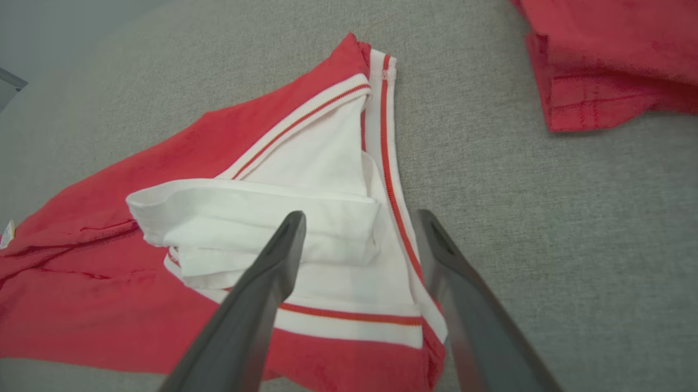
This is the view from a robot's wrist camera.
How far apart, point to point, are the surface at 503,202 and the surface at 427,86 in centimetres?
7.9 cm
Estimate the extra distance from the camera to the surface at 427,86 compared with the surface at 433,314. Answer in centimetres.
4.1 cm
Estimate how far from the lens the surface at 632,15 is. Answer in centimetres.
10.4 cm
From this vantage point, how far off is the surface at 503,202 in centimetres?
13.1 cm
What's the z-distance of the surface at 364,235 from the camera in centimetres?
13.4 cm
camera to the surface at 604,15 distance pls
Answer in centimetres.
11.0 cm
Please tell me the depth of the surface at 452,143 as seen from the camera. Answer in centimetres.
14.7 cm
